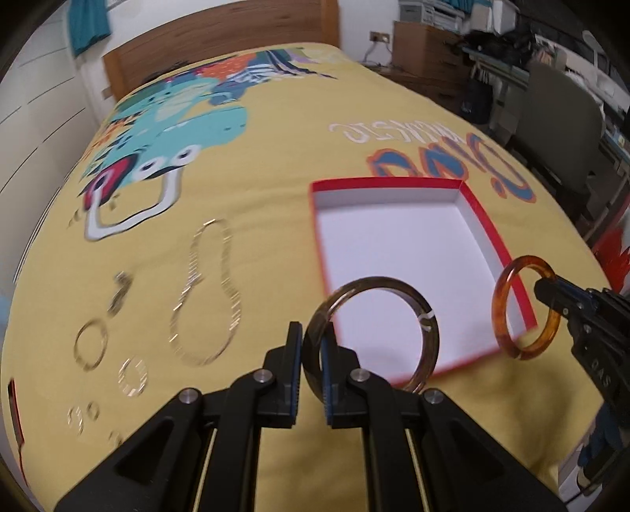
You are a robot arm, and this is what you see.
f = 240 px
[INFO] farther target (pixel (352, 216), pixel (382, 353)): pixel (352, 216)
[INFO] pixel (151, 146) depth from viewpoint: 45 centimetres
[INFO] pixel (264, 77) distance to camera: 73 centimetres
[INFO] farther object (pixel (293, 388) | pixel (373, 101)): pixel (373, 101)
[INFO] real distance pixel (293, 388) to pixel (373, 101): 68 centimetres
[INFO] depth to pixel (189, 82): 80 centimetres
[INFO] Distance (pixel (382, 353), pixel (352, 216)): 16 centimetres
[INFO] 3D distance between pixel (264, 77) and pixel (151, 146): 57 centimetres
